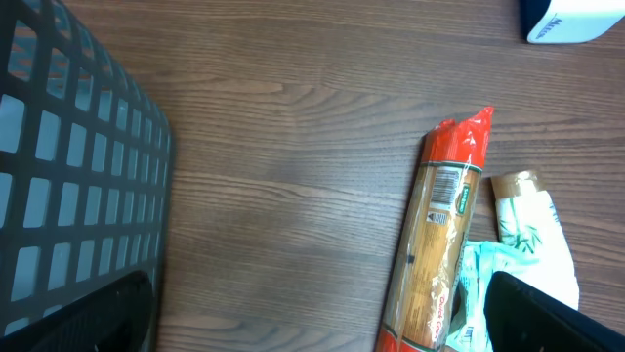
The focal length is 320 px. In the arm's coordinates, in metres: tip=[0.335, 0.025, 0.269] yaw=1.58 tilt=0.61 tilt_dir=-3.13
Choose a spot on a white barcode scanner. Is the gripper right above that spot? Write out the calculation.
White barcode scanner: at (559, 21)
Where the gripper would land: (312, 242)
Gap right in the image ≈ 0.275 m
Gap up in the image ≈ 0.248 m
Image right, in the arm's axes = (cos(yaw), sin(yaw)) = (cos(1.58), sin(1.58)) = (-0.009, 1.000)
Image up, in the arm's axes = (-sin(yaw), cos(yaw)) = (-1.000, -0.009)
Move = gap right × image right + gap up × image up = 0.275 × (-0.009, 1.000) + 0.248 × (-1.000, -0.009) = (-0.250, 0.273) m
New position = tip + move = (0.335, 0.025) + (-0.250, 0.273) = (0.085, 0.298) m
Distance to move = √((-0.250)² + 0.273²) = 0.370 m
Lined up (within 0.02 m)? 0.370 ≥ 0.02, so no
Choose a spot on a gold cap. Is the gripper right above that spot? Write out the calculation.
Gold cap: at (515, 184)
Where the gripper would land: (312, 242)
Gap right in the image ≈ 0.219 m
Gap up in the image ≈ 0.065 m
Image right, in the arm's axes = (cos(yaw), sin(yaw)) = (cos(1.58), sin(1.58)) = (-0.009, 1.000)
Image up, in the arm's axes = (-sin(yaw), cos(yaw)) = (-1.000, -0.009)
Move = gap right × image right + gap up × image up = 0.219 × (-0.009, 1.000) + 0.065 × (-1.000, -0.009) = (-0.067, 0.218) m
New position = tip + move = (0.335, 0.025) + (-0.067, 0.218) = (0.268, 0.243) m
Distance to move = √((-0.067)² + 0.218²) = 0.228 m
Lined up (within 0.02 m)? 0.228 ≥ 0.02, so no
